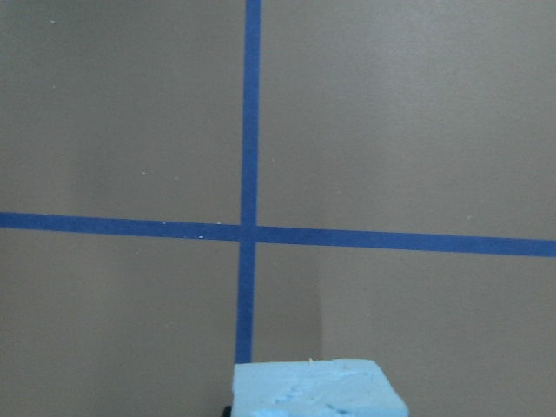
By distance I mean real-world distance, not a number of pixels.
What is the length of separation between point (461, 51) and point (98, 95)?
0.751 ft

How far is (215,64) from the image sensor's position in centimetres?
25.3

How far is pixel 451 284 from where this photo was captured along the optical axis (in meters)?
0.237

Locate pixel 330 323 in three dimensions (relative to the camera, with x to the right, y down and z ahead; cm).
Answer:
(3.1, 6.9, 23.9)

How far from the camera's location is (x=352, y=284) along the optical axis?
24.0cm

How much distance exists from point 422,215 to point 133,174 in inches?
7.06

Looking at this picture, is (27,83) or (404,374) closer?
(404,374)

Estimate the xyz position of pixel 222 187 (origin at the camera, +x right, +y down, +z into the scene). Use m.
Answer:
(-0.034, -0.012, 0.247)

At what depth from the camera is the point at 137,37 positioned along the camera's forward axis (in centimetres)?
25.6

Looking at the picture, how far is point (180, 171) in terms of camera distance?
0.249 meters

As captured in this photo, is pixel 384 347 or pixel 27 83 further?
pixel 27 83

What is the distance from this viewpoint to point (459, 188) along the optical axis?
241 mm

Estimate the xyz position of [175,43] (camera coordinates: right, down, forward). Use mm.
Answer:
(-66, -104, 255)

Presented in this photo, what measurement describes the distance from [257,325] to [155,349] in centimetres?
6.4

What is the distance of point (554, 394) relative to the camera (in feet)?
0.753

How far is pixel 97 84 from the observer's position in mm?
256

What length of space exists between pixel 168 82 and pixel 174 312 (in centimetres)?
14.3

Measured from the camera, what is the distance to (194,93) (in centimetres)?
25.2

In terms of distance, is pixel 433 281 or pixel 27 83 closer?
pixel 433 281

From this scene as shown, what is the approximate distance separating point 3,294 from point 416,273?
25.5 cm

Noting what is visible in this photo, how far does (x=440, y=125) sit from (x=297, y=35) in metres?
0.104
